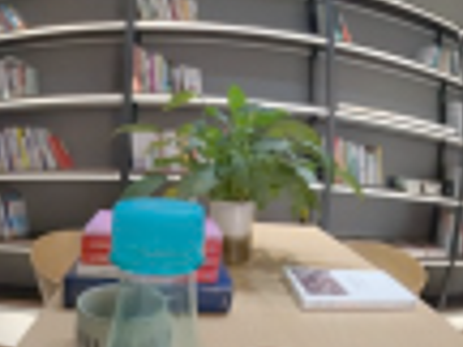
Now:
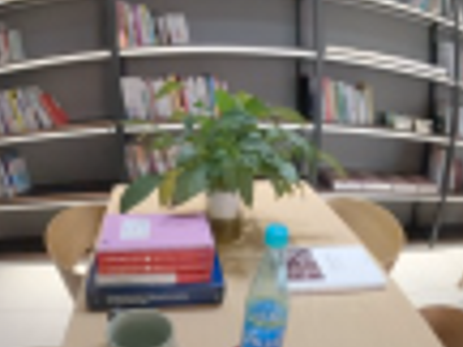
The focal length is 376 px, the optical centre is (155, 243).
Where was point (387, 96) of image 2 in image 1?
[397, 159]
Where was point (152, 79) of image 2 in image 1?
[162, 128]
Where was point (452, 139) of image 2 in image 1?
[460, 201]
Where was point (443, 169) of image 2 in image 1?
[452, 233]
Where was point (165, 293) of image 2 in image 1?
hidden
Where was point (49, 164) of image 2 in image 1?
[49, 211]
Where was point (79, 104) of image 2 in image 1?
[86, 151]
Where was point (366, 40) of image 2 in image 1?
[377, 101]
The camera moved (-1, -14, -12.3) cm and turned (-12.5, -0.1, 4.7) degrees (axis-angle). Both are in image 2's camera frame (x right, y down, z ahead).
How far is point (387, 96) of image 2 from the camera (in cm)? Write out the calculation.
Match in image 1: (397, 159)
Lens distortion: too large to triangulate
Depth ≈ 202.9 cm
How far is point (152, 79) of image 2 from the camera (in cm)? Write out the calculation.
Match in image 1: (162, 128)
Lens distortion: too large to triangulate
Depth ≈ 201.1 cm
